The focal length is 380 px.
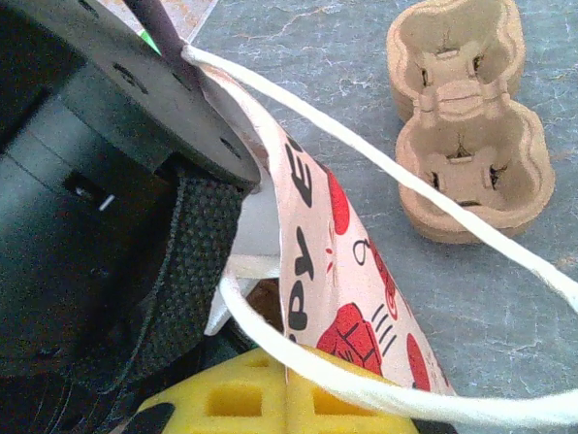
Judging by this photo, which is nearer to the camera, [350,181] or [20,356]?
[20,356]

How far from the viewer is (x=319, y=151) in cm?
43.4

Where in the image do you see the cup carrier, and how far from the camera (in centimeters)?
(465, 116), 29.9 centimeters

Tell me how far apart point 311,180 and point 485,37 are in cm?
31.1

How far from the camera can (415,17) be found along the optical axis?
13.40 inches

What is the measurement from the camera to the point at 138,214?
0.212 ft

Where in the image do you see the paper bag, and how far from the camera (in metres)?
(349, 311), 0.120 metres

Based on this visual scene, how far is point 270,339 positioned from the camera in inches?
2.89

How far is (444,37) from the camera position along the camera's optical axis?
1.151 feet

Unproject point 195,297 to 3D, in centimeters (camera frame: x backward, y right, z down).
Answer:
(-8.0, -2.0, 1.7)

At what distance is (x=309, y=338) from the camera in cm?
9.8

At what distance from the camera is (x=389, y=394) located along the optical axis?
0.07 metres

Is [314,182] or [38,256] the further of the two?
[314,182]

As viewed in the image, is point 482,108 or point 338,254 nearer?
point 338,254

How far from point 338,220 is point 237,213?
5.6 centimetres

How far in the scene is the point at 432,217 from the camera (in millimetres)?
286

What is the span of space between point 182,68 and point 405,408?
3.84 inches

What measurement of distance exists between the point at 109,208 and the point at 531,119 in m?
0.31

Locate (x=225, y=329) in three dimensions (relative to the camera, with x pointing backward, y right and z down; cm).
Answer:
(-15.7, -2.6, 4.7)
